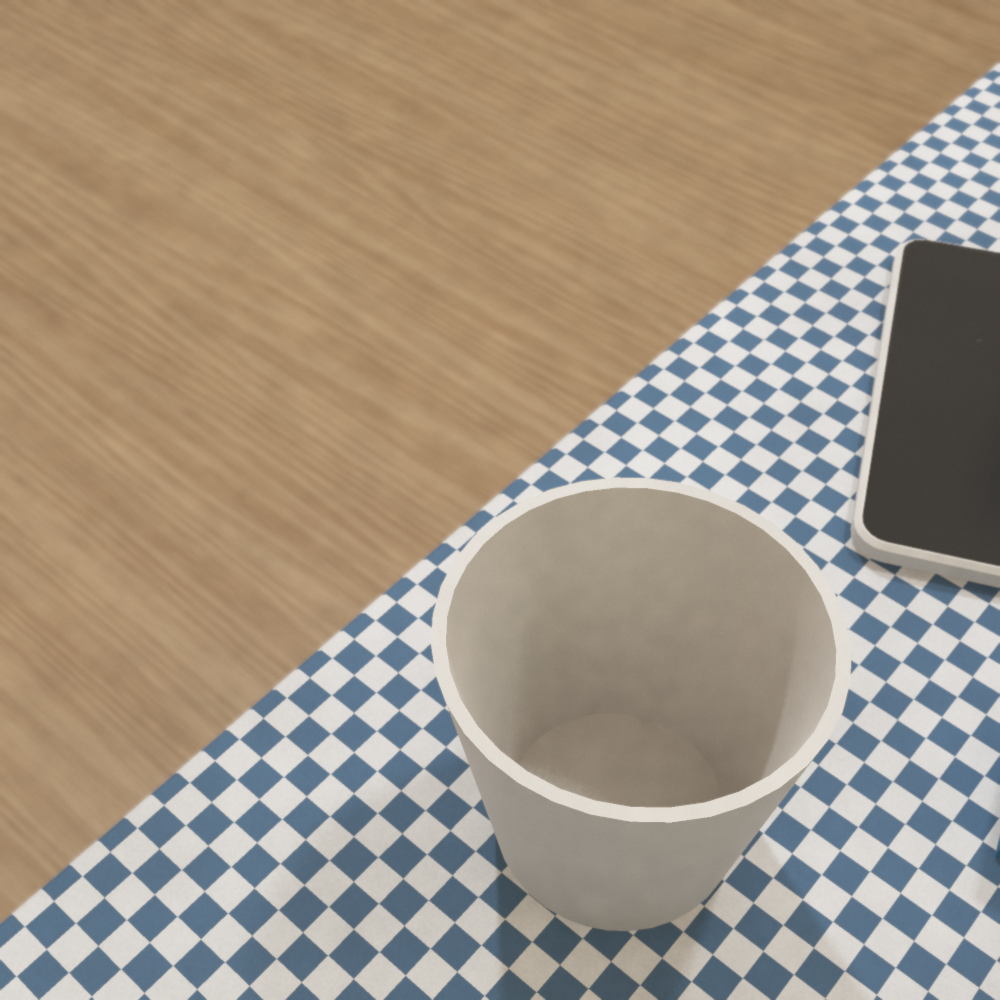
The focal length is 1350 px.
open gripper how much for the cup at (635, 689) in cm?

8.3 centimeters

